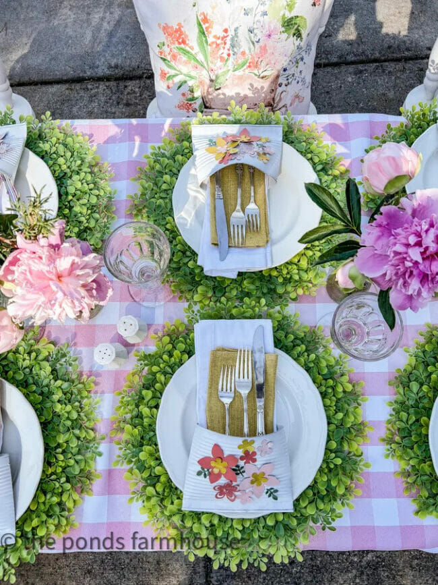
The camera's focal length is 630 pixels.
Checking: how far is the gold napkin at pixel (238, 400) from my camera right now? 0.991 m
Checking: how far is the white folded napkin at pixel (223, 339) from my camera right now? 1.026 m
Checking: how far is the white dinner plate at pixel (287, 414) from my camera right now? 1.005 m
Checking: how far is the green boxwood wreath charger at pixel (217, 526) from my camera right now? 0.965 m
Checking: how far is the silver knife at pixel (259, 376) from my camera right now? 0.988 m
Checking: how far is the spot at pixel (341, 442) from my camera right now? 1.004 m
